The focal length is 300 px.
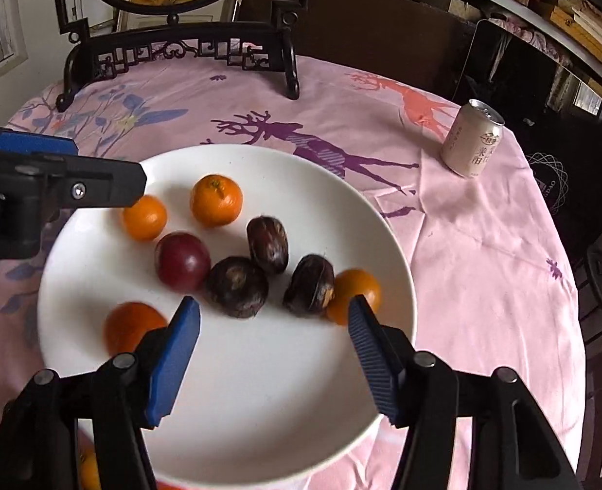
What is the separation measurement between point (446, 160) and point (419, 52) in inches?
29.27

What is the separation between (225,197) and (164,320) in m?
0.10

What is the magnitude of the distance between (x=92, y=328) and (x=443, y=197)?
1.131 ft

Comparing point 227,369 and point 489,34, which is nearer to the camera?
point 227,369

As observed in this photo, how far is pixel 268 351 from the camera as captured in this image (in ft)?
0.60

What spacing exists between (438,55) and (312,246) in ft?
3.15

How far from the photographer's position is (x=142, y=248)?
0.21 m

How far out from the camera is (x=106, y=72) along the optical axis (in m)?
0.36

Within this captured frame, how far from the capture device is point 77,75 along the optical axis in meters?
0.33

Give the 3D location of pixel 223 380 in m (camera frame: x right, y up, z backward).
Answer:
(-0.046, -0.084, -0.166)

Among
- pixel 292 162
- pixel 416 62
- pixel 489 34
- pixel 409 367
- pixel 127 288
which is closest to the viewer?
pixel 409 367

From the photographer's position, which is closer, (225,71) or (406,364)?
(406,364)

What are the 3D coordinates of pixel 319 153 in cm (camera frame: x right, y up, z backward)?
(2.0, 9.8, -31.0)

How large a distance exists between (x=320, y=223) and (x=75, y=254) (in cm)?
19.4

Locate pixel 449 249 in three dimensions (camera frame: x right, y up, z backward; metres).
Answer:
(0.139, -0.006, -0.256)

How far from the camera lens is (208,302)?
194 mm

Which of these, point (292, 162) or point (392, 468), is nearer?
point (392, 468)

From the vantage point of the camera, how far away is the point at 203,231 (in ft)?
0.74

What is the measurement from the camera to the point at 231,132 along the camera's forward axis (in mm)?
312

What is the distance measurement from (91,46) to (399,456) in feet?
2.03

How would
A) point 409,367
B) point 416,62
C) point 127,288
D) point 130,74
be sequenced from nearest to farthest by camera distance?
point 409,367
point 127,288
point 130,74
point 416,62

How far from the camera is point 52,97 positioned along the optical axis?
1.106 feet

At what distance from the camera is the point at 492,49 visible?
65.7 cm
